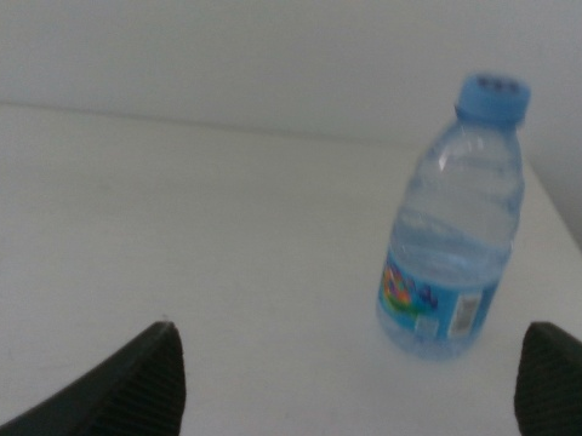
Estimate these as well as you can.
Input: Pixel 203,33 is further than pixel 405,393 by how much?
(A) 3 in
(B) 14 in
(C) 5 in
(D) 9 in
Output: (D)
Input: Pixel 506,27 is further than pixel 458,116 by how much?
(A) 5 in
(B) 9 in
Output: (B)
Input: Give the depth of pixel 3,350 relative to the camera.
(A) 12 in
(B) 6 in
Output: (A)
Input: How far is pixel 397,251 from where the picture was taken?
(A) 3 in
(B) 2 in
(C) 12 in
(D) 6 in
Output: (C)
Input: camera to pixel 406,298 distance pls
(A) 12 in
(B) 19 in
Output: (A)
